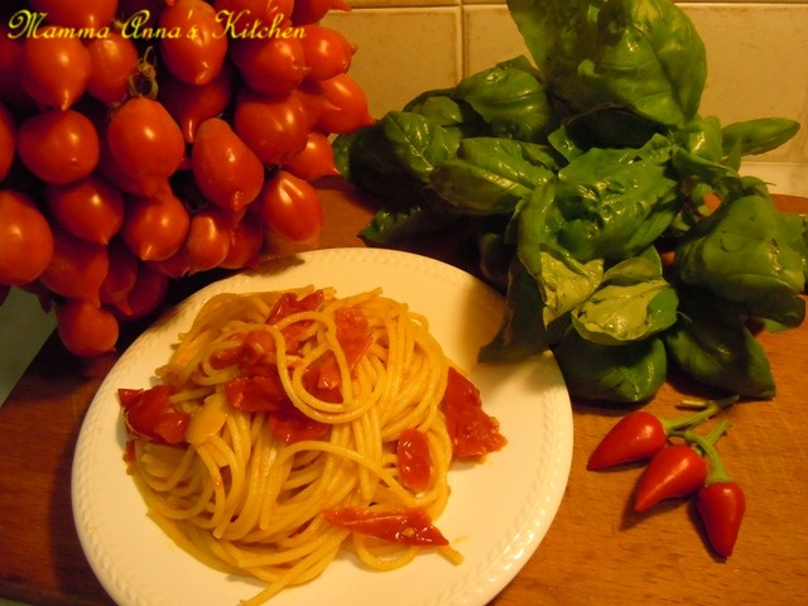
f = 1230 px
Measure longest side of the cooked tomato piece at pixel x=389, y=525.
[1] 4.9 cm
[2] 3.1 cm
1
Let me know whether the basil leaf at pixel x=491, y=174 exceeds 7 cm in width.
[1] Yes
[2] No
2
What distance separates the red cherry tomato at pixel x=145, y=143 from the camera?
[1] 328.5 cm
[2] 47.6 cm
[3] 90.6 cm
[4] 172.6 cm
2
